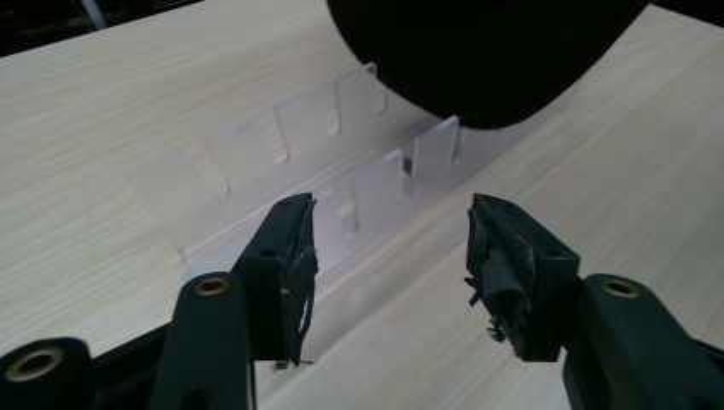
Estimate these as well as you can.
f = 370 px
<question>How far away from the viewer does the surface at x=385, y=255 sit in centimetres? Tell me briefly.</question>
<answer>Depth: 21.8 centimetres.</answer>
<question>Checking: how far is the rack located at x=282, y=146 from my camera right now in centimetres? Answer in a sentence.</question>
<answer>It's roughly 21.9 centimetres from the lens.</answer>
<question>How far from the camera would you say the spot located at x=487, y=52 is in centimetres? Tell me briefly.</question>
<answer>About 17.3 centimetres.</answer>
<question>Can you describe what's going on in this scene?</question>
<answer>An open gripper with worn, ragged pads is held over a pale wood-grain surface. Beyond it is a clear plastic rack with a row of slots along each of its two long sides. A large black rounded shape hangs into view from the top and hides part of the scene.</answer>
<question>The spot located at x=487, y=52 and the rack located at x=282, y=146: distance in centimetres? Tell me briefly.</question>
<answer>Close to 12.1 centimetres.</answer>
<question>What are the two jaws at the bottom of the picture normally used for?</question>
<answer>Gripping and picking up objects</answer>
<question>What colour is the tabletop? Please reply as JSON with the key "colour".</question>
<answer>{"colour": "light beige"}</answer>
